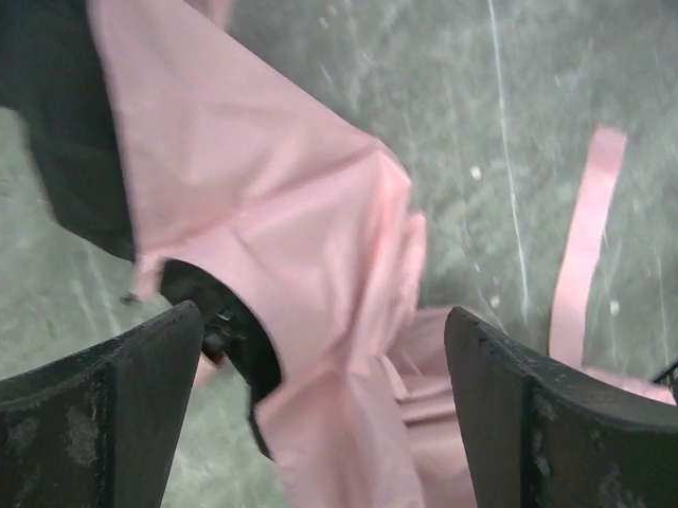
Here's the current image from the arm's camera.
- How far is the fabric at <317, 212> from where the picture was taken?
- 0.202 m
- Can you confirm the jaws are lined up with the fabric at <317, 212> to within 0.042 m? Write 1 for yes and 0 for no.
- 1
